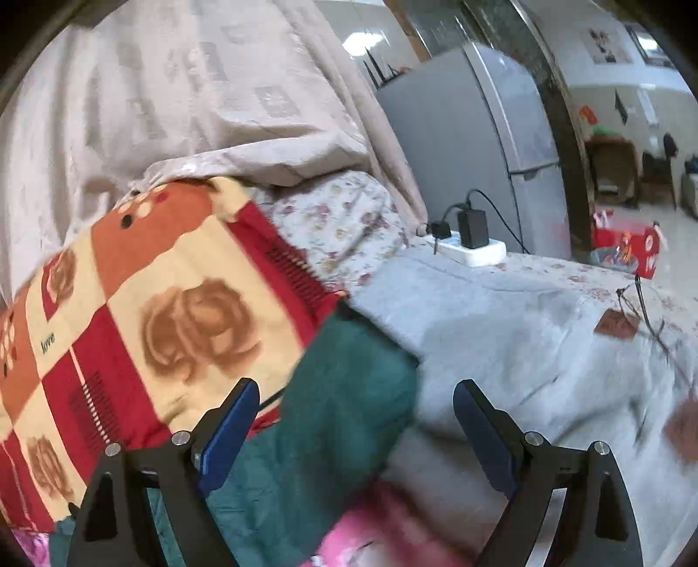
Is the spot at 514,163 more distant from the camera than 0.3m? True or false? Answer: true
